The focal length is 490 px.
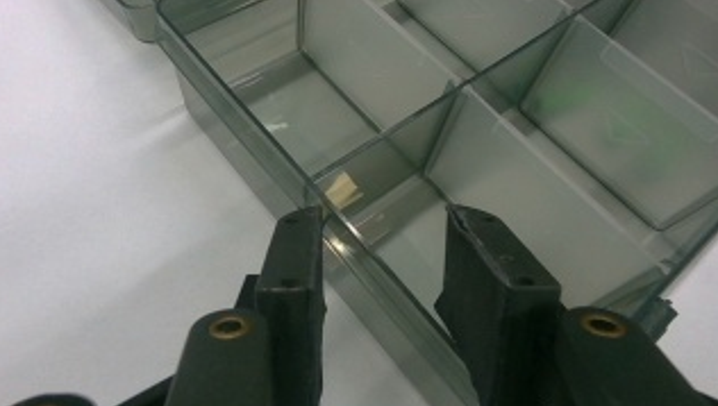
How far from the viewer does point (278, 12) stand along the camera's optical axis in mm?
154

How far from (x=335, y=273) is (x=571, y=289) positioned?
59 millimetres

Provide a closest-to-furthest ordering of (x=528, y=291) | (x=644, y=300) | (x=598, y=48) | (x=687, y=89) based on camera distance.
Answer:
(x=528, y=291) < (x=644, y=300) < (x=598, y=48) < (x=687, y=89)

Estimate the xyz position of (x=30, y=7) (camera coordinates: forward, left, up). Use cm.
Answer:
(16.9, 11.5, 6.8)

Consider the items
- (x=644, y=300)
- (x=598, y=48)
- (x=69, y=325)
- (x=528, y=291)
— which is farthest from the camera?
(x=598, y=48)

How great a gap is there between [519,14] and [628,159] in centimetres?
5.6

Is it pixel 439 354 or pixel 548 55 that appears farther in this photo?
pixel 548 55

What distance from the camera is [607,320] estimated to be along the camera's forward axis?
0.067 m

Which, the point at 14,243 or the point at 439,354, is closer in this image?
the point at 439,354

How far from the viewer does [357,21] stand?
0.463 ft

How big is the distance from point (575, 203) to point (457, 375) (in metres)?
0.057

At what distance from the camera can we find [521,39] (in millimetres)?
160

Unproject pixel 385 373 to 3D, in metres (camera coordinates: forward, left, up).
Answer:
(0.127, -0.007, -0.044)

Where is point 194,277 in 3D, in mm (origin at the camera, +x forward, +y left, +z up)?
(132, 45, -20)

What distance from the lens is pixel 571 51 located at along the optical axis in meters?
0.148

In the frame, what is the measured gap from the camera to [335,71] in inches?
6.48

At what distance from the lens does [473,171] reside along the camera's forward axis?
5.41 inches

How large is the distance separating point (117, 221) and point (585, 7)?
0.147 metres

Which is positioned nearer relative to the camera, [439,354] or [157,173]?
[439,354]

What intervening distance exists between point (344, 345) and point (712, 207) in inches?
4.19

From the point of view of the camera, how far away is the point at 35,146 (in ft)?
0.472

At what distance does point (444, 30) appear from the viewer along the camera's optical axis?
18.3 centimetres

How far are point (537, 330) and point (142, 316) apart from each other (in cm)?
9.9
